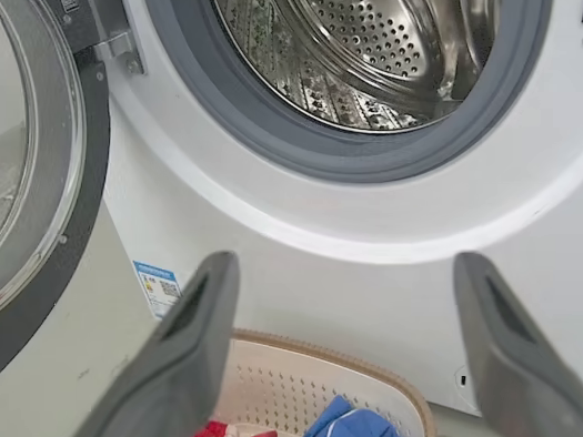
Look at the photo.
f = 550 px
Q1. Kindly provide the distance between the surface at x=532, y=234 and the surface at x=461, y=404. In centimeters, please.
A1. 26.2 cm

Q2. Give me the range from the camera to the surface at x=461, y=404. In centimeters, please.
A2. 60.7 cm

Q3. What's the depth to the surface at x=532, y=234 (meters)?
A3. 0.437 m

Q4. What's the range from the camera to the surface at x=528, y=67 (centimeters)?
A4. 38.8 cm

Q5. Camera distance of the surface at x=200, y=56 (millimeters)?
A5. 531 mm

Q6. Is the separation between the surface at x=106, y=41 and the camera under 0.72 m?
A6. yep

